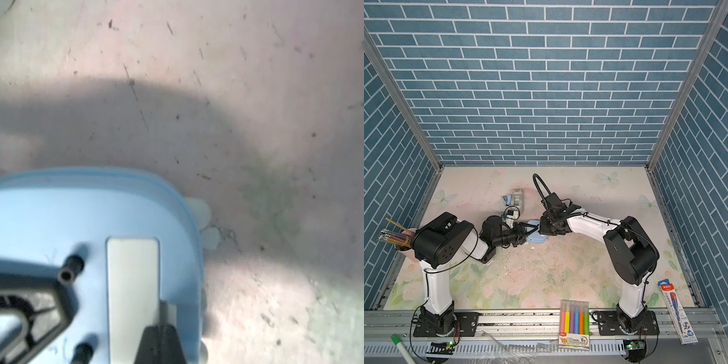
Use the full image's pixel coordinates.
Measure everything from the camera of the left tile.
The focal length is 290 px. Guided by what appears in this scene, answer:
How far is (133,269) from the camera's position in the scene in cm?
9.5

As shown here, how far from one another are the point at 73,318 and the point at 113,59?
100mm

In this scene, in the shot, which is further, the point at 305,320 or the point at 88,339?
the point at 305,320

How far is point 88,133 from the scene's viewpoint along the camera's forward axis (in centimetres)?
13.9

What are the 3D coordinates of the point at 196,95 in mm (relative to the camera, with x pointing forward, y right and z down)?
(123, 6, -34)

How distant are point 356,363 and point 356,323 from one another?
1.5 cm

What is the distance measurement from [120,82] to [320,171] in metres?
0.09

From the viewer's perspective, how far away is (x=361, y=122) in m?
0.11

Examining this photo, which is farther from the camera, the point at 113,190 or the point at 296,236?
the point at 296,236

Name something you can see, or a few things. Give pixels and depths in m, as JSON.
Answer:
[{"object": "light-blue rounded-square plastic alarm", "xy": [21, 225], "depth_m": 0.089}]

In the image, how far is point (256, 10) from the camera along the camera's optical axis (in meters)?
0.11

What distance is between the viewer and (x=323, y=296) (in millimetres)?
122

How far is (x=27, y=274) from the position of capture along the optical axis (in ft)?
0.30

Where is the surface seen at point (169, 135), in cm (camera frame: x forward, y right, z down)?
(12.8, -0.6, -1.9)

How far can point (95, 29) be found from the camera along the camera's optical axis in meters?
0.13

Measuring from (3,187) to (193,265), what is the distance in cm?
6.5

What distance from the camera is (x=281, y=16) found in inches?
4.34
